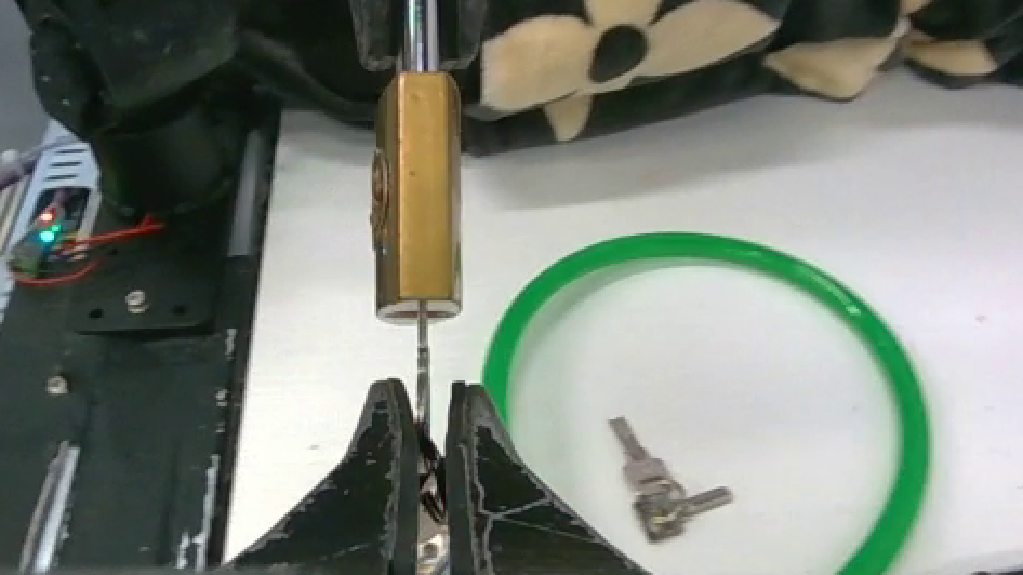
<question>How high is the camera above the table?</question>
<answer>0.344 m</answer>
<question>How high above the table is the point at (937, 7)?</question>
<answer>0.063 m</answer>
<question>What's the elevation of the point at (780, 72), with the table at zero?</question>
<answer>0.020 m</answer>
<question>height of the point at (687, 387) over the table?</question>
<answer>0.000 m</answer>
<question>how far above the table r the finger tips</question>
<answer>0.220 m</answer>
